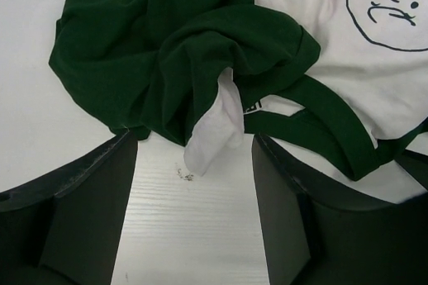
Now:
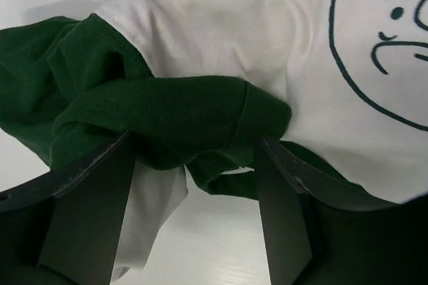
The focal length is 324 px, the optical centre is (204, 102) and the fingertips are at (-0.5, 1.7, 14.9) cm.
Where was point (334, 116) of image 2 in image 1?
[349, 47]
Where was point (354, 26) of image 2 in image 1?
out of view
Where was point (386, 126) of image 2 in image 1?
[378, 50]
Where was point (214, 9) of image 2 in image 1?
out of view
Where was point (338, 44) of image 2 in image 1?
[350, 5]
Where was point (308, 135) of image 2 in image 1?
[332, 59]
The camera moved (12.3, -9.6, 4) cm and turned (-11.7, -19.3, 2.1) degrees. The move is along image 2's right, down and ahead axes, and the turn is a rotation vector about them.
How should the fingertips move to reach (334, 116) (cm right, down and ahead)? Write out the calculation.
Match in image 1: (349, 47)
Lens distortion: small
With the camera's turn undone = (349, 47) rotated by (11.7, 19.3, -2.1) degrees = (525, -60)
Disparity in x = 525 - 334 = 191 px
Pixels from centre = 525 - 204 = 321 px
Depth = (focal length * move right - pixels from centre * move ahead) / disparity = (324 * 12.3 - 321 * 4) / 191 = (3985.2 - 1284) / 191 = 2701.2 / 191 = 14.1 cm
Right of the camera = (x - centre x) * depth / focal length = (334 - 204) * 14.1 / 324 = 5.7 cm
Down from the camera = (y - centre y) * depth / focal length = (116 - 102) * 14.1 / 324 = 0.6 cm
From the fingertips = (right, down, depth) - fingertips = (5.7, 0.6, 14.1) - (-0.5, 1.7, 14.9) = (6.2, -1.1, -0.8) cm
Would the fingertips close on that exact spot? no
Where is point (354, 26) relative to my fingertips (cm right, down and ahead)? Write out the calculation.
Match in image 1: out of view, so can't triangulate
Estimated depth ~ 13.1 cm
Right of the camera = (x - centre x) * depth / focal length = (354 - 204) * 13.1 / 324 = 6.1 cm
Down from the camera = (y - centre y) * depth / focal length = (26 - 102) * 13.1 / 324 = -3.1 cm
From the fingertips = (right, down, depth) - fingertips = (6.1, -3.1, 13.1) - (-0.5, 1.7, 14.9) = (6.6, -4.8, -1.8) cm
Would the fingertips close on that exact spot? no
